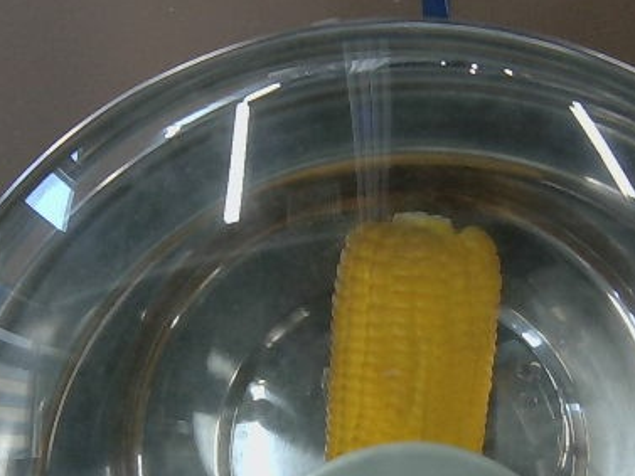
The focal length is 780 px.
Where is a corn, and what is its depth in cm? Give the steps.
Pixel: (415, 305)
Endpoints: (333, 333), (494, 344)
Apparent span = √((494 - 333)² + (344 - 333)²) = 161 px
Physical span ≈ 4.8 cm
Distance = focal length × physical span / apparent span = 780 × 4.8 / 161 = 23.3 cm
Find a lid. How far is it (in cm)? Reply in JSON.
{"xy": [108, 417], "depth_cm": 22.9}
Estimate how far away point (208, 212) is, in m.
0.199
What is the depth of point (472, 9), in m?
0.300
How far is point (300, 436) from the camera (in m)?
0.289
